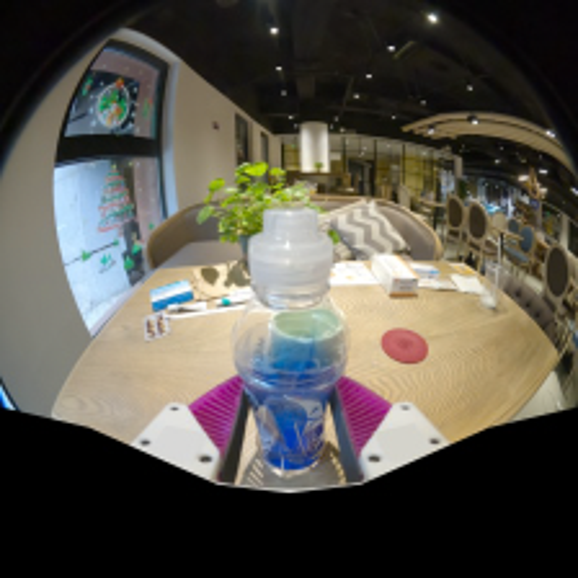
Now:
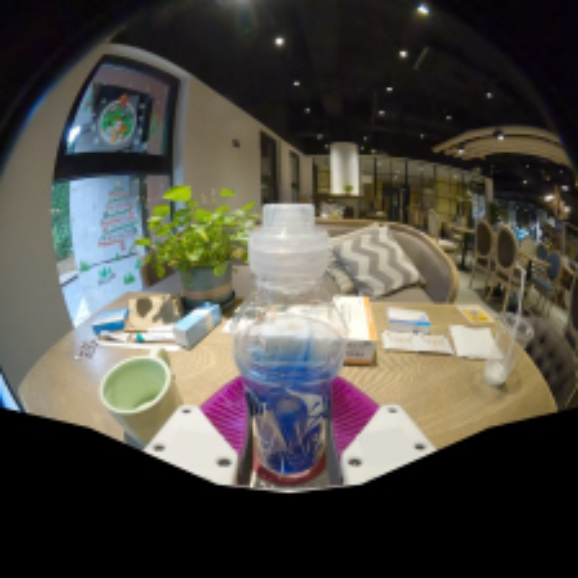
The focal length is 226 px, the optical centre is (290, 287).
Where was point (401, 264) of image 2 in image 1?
[390, 234]
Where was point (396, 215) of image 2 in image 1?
[361, 189]
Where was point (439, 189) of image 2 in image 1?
[407, 165]
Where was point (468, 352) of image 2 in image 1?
[466, 289]
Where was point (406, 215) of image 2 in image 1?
[373, 189]
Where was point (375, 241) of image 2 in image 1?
[366, 215]
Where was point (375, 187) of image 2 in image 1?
[344, 163]
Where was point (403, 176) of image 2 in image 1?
[371, 153]
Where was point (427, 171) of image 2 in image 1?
[395, 149]
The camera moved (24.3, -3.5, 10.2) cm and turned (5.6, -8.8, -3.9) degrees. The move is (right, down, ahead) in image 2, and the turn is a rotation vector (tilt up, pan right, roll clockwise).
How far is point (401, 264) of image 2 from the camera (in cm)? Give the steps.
Same point in image 1: (390, 234)
Lens distortion: too large to triangulate
Estimated depth ≈ 111.7 cm
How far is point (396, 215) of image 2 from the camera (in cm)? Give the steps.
Same point in image 1: (361, 189)
Lens distortion: too large to triangulate
Estimated depth ≈ 547.3 cm
